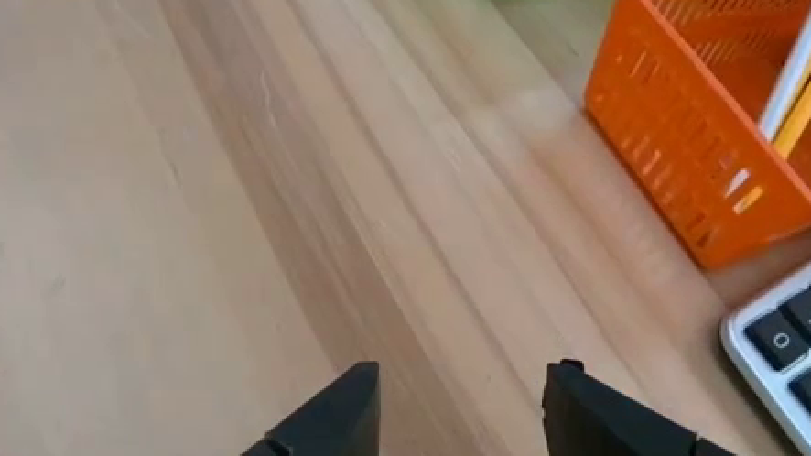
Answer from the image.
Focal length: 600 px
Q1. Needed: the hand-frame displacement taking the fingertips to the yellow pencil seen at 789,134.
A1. Right by 13.5 centimetres, up by 2.9 centimetres, forward by 13.9 centimetres.

